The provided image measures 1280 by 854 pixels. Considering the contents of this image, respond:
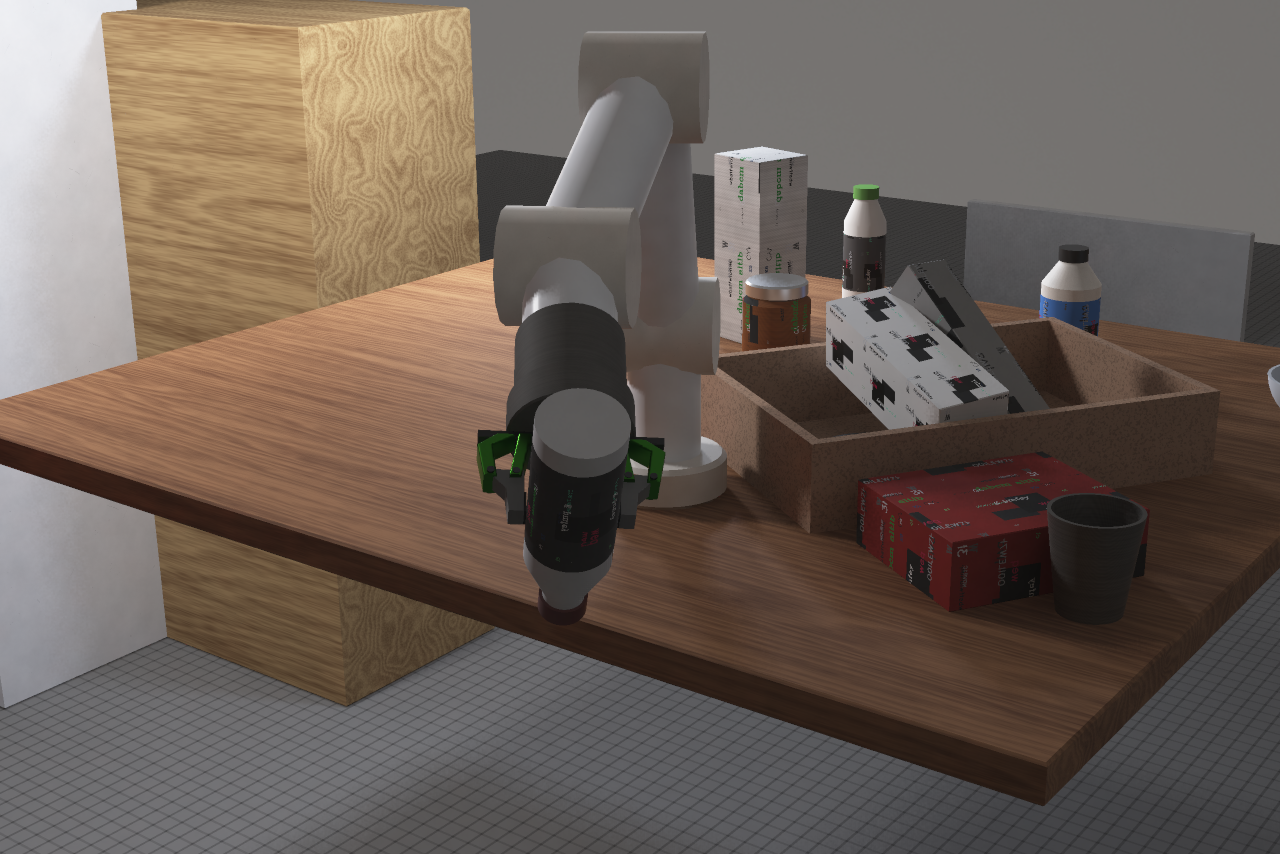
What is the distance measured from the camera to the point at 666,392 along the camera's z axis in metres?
1.42

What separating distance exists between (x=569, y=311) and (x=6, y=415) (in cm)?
84.1

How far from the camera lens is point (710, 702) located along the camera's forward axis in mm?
2826

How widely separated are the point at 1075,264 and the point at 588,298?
2.731 feet

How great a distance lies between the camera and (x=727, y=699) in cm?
117.5

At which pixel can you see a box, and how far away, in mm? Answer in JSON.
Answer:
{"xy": [757, 223], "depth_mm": 1842}

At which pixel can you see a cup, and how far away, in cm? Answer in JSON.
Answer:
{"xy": [1093, 554], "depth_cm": 119.5}

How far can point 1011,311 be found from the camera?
6.635ft

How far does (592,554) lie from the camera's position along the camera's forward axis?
99.6 cm

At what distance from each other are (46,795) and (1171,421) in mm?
1805

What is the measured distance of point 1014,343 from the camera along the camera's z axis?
1.69m

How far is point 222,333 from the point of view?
2758mm

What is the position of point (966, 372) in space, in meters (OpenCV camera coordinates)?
(0.272, -0.045, 1.452)

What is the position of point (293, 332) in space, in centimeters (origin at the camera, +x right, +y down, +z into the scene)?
(-39.1, -10.7, 196.9)

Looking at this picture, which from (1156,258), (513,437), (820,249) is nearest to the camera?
(513,437)

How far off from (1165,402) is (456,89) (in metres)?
1.58

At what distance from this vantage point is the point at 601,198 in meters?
1.16

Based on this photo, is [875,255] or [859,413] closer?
[859,413]

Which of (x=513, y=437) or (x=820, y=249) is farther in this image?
(x=820, y=249)
